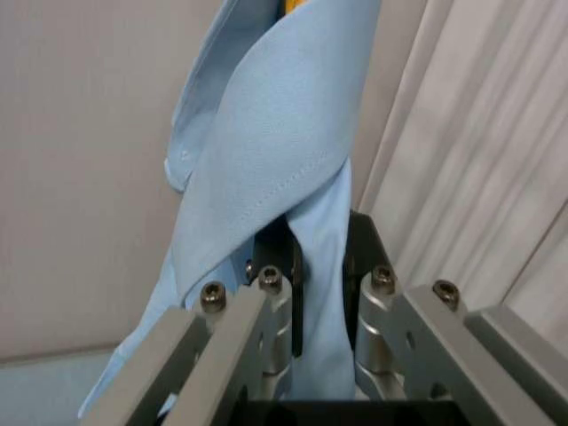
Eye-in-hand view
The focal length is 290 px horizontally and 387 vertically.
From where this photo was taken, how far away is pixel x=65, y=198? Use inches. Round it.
18

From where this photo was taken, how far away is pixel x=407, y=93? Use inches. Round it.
24

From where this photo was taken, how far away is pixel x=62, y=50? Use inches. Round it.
15

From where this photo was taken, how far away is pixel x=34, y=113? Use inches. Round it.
16

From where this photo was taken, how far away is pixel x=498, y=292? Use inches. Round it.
18

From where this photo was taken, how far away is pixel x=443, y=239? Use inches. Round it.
21

